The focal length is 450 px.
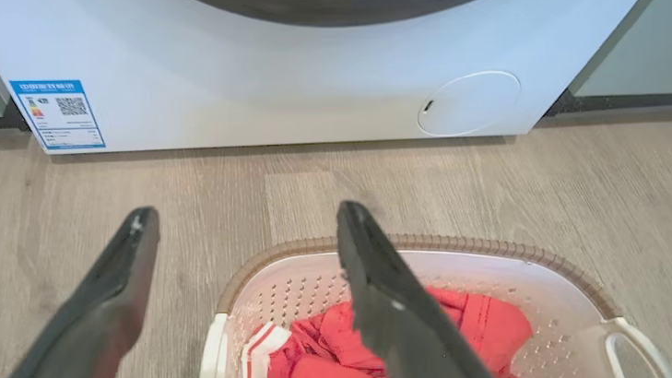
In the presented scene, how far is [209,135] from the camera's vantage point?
49.8cm

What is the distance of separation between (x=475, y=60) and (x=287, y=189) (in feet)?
0.803

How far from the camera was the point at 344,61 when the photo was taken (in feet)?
1.419

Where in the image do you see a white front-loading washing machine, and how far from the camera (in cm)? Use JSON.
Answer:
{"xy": [244, 73], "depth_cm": 42.3}

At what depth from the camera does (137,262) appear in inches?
3.20

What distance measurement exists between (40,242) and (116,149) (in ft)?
0.430

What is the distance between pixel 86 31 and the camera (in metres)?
0.344

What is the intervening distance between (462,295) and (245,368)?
189mm

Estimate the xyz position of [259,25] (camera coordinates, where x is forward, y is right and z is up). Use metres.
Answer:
(0.374, -0.065, 0.140)

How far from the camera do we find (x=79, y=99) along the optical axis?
0.409 meters

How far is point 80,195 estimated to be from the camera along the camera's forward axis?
1.600ft

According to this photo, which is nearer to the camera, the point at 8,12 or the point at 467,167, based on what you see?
the point at 8,12

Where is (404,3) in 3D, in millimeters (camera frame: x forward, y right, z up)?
(343, 51, 140)

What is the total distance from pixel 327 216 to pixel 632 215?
0.384m

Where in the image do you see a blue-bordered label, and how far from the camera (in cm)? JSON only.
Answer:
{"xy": [57, 112], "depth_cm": 41.9}

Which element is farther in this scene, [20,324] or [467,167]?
[467,167]

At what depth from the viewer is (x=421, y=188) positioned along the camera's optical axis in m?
0.577

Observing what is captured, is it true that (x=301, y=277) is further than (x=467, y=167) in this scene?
No

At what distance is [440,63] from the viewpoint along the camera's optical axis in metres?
0.462
